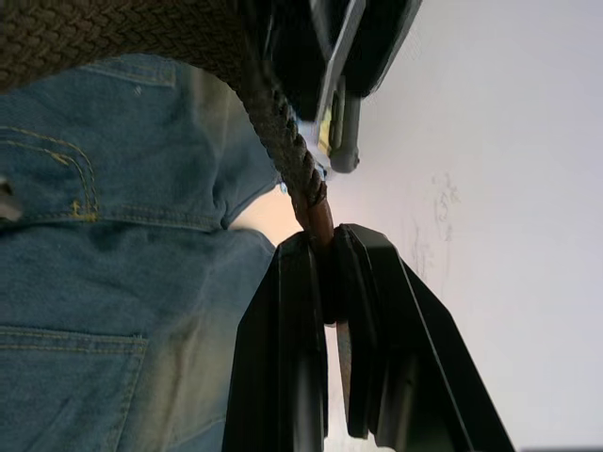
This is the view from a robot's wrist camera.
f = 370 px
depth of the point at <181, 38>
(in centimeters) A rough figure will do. 9 centimeters
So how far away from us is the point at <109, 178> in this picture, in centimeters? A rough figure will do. 22 centimeters
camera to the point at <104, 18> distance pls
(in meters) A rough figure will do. 0.09 meters
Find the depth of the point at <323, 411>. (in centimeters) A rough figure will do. 6 centimeters
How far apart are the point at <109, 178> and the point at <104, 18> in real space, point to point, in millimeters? 153 millimeters
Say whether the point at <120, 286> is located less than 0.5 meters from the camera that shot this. Yes
